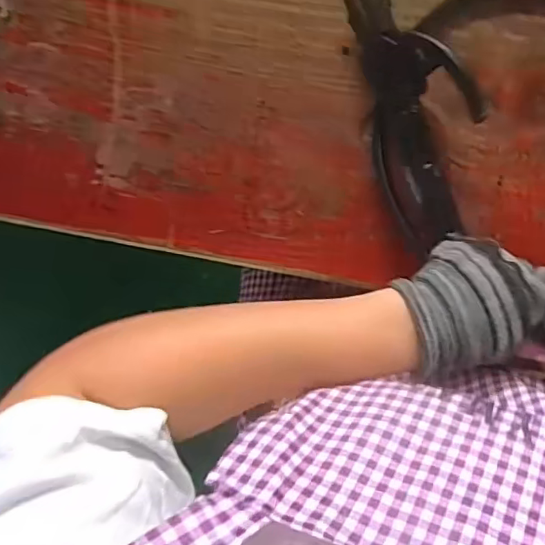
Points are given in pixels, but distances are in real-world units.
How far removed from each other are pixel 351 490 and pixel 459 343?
0.116m

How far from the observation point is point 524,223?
1.286 feet

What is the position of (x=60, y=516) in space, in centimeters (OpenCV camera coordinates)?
(-8.3, 9.9, 25.2)

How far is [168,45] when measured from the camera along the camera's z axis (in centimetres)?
45.2

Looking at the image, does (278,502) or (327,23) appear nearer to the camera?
(278,502)

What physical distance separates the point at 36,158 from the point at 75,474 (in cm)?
32.5

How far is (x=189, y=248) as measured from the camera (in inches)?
18.77

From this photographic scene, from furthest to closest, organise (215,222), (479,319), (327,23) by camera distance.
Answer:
(215,222) > (327,23) > (479,319)

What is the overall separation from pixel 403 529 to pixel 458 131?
285 mm

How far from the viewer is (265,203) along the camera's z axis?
44.4 cm

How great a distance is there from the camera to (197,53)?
0.447 m

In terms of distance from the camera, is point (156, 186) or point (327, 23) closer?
point (327, 23)

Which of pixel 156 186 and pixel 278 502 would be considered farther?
pixel 156 186

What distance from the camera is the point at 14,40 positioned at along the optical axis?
0.492 metres

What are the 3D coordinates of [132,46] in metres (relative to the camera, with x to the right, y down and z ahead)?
(-0.109, -0.186, 0.463)

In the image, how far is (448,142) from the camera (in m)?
0.395

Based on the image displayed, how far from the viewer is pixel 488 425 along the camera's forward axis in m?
0.265

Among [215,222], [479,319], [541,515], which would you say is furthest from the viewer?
[215,222]

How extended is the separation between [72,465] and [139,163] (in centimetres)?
26.6

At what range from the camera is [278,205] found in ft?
1.449

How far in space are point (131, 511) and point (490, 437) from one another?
0.168m

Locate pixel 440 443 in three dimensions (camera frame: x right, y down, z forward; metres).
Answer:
(0.084, 0.084, 0.262)

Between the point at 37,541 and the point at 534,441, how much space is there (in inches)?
8.69
